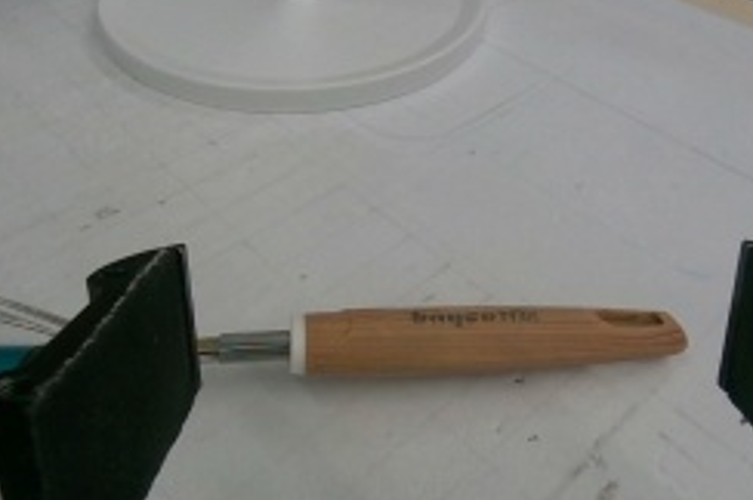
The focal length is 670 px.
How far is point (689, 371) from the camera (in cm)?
21.0
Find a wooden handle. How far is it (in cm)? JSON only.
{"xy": [489, 341], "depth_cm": 19.3}
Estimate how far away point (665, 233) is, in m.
0.26
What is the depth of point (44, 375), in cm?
6.3
